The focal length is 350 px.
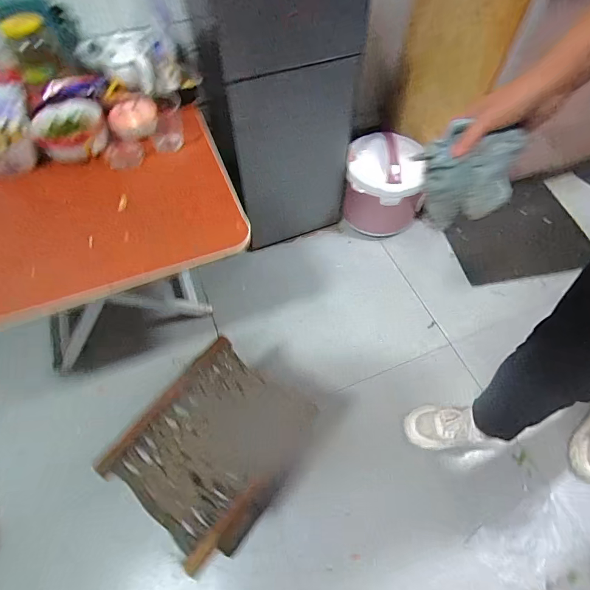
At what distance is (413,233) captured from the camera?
115.2cm

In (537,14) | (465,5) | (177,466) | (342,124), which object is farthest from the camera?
(342,124)

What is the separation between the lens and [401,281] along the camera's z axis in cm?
110.2

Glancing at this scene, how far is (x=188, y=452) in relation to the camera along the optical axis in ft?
1.942

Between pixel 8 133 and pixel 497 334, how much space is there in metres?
1.203

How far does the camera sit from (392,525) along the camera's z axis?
76.4 centimetres

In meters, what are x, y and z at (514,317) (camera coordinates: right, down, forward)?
(0.605, 0.063, 0.977)

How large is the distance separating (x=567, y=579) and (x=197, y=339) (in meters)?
0.972

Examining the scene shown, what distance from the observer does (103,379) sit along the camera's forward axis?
3.072ft

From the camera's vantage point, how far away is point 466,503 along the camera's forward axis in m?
0.780

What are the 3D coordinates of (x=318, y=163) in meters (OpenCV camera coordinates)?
(0.075, -0.418, 1.130)

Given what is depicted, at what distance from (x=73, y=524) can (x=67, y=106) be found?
899mm

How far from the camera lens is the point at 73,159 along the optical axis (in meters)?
0.677

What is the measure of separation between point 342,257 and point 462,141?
73.3 cm

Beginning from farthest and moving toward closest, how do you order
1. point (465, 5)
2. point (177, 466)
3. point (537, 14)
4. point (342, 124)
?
point (342, 124), point (465, 5), point (537, 14), point (177, 466)

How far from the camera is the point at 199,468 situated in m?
0.581

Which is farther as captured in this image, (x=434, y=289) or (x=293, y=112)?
(x=434, y=289)

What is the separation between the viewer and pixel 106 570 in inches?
29.95

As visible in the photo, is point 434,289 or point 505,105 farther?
point 434,289

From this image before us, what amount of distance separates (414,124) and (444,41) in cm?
23.1

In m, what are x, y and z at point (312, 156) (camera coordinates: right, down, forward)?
(0.056, -0.431, 1.104)

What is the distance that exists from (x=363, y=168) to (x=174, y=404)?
30.68 inches

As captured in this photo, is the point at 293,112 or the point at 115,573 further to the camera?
the point at 293,112
